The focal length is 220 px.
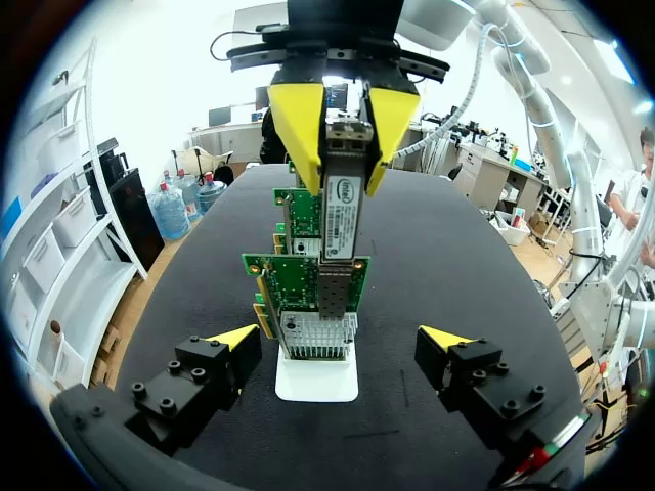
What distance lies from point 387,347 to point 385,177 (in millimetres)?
510

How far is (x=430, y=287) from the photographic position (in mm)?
290

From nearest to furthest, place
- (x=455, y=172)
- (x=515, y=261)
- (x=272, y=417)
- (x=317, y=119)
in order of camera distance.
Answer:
(x=317, y=119) → (x=272, y=417) → (x=515, y=261) → (x=455, y=172)

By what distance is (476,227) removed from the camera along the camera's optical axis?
0.44 meters

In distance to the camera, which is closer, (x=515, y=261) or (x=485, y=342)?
(x=485, y=342)

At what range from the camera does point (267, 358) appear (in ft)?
0.65

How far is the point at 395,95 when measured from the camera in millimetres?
102

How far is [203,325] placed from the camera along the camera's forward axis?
0.704ft

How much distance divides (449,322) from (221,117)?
2.92 meters

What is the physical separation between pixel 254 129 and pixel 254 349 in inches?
129.05

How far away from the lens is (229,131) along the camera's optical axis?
2.56 metres

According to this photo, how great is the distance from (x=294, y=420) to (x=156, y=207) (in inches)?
73.12

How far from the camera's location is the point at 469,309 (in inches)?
10.22

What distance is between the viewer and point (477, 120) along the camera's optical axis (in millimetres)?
2203

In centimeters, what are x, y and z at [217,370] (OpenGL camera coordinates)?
(-4.4, -4.4, -6.1)

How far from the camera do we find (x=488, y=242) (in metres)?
0.39

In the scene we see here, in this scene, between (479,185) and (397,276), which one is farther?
(479,185)

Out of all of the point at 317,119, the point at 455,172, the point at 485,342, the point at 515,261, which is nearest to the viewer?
the point at 485,342

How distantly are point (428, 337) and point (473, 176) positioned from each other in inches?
81.20

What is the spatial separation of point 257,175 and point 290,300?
0.55 meters

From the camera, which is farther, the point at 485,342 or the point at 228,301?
the point at 228,301

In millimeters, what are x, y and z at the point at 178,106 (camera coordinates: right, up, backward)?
(-1857, 1675, -1564)

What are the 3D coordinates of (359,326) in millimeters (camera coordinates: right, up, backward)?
(26, -89, -239)
